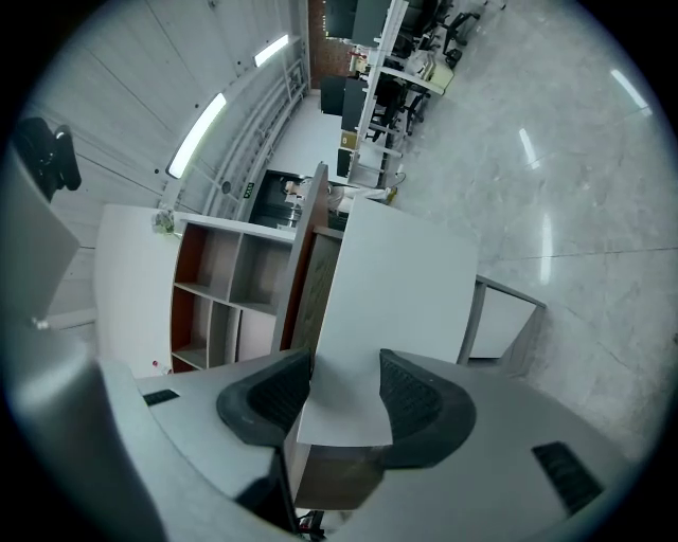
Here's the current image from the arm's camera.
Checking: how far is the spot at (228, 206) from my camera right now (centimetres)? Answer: 250.4 centimetres.
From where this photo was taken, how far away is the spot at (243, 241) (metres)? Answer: 0.491 metres.
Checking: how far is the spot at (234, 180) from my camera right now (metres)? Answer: 2.452 metres.
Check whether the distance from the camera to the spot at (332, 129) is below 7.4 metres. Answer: Yes.
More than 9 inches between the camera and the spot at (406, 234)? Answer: No.
